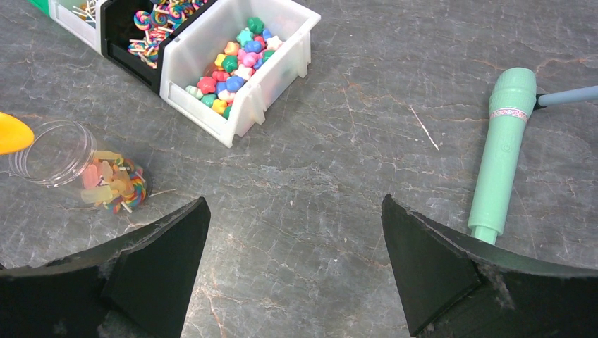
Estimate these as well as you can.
What's the straight-line gap from fingertip to the mint-green cylindrical handle seen at (x=513, y=93)? I need it in cm. Format: JSON

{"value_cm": 32.8}

How far should you strafe to line up with the orange scoop seen at (x=15, y=132)? I need it in cm. Format: JSON Positive means left.

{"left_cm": 21.3}

What is the distance that the fingertips are from the white plastic bin seen at (x=289, y=20)? I need it in cm. Format: JSON

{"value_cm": 30.8}

How far to go forward till I'm level with the orange scoop seen at (x=15, y=132)? I need it in cm. Format: JSON

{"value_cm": 8.7}

